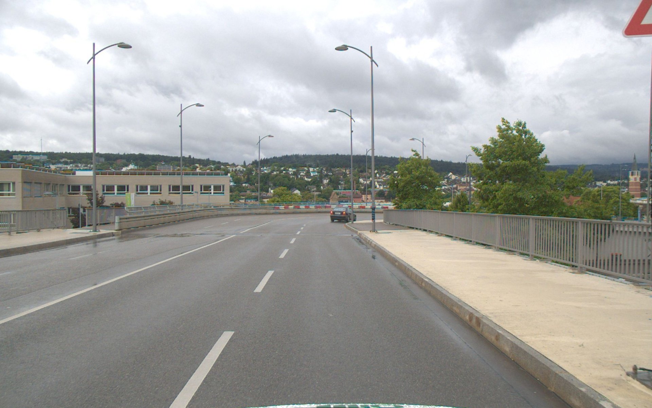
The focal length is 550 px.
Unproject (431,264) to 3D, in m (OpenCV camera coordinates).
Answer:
(2.21, 1.35, 12.17)

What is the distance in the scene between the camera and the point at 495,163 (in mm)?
29534

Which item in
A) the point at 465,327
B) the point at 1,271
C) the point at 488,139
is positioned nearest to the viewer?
the point at 465,327

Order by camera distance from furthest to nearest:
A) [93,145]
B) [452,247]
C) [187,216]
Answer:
[187,216]
[93,145]
[452,247]

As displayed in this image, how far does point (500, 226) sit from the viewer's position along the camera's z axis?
50.6ft

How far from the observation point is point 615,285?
8.70 metres

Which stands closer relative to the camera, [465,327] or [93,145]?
[465,327]

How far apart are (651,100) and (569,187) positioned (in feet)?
25.3

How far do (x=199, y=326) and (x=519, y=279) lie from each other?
5625mm

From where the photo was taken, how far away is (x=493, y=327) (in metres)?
6.35

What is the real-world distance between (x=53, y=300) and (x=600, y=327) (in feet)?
24.9

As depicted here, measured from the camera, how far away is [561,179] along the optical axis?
2860 cm

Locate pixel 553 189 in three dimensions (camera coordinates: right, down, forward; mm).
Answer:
(11661, -564, 28814)

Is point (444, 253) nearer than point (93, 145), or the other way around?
point (444, 253)

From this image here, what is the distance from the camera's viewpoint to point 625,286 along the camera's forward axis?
8.61 metres

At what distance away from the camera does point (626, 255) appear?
29.7 feet

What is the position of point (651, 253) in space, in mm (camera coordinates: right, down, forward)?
(4887, 774, 8383)

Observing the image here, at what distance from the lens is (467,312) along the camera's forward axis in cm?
748

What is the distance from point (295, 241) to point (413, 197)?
17.6m

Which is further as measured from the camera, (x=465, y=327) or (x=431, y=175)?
(x=431, y=175)

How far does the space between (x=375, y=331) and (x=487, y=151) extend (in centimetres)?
2448

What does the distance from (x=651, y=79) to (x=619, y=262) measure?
15220 mm

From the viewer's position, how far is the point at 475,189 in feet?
99.3
